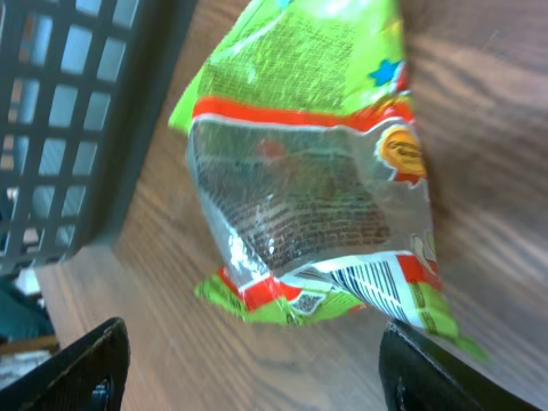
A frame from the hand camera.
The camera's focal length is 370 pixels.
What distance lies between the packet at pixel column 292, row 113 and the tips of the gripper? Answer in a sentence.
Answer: The distance from the fingertips to the packet is 9.0 cm.
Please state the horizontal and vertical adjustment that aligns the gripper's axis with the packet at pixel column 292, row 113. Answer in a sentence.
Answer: To line the gripper up with the packet at pixel column 292, row 113 in its own frame, it should move 1.6 cm right and 4.2 cm up.
